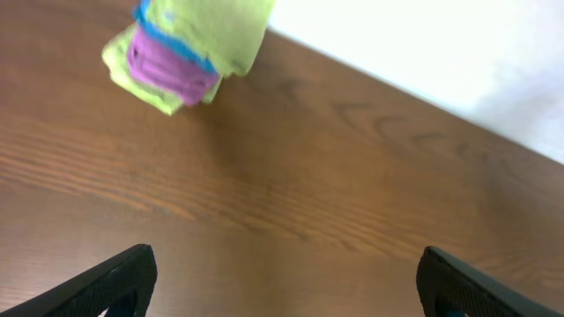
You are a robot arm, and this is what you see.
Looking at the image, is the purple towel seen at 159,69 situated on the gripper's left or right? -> left
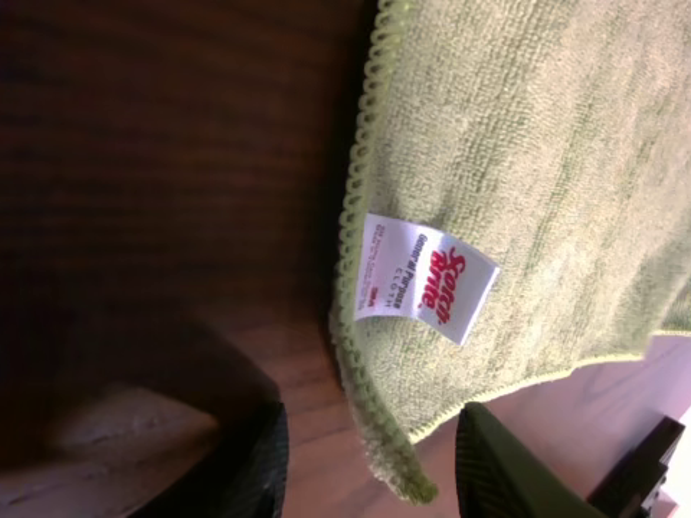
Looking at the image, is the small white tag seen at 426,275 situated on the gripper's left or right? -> right
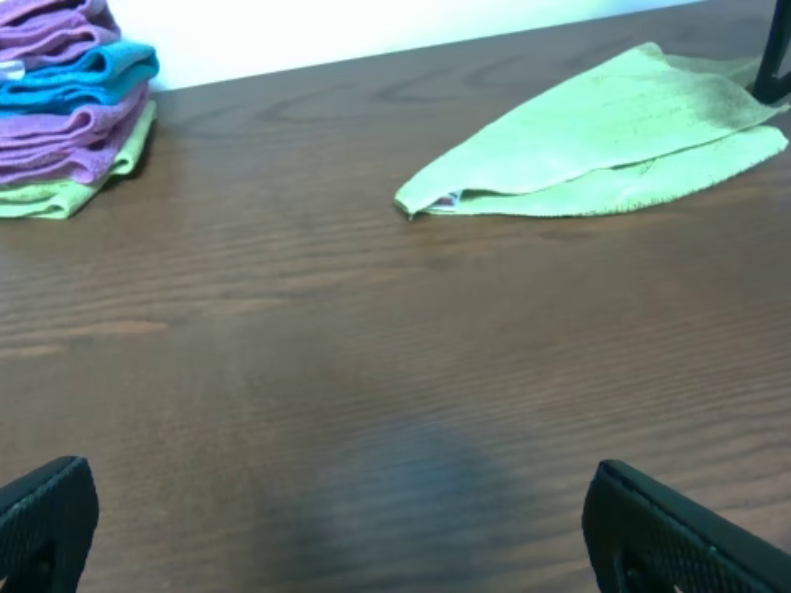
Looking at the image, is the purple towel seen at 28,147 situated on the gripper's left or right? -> left
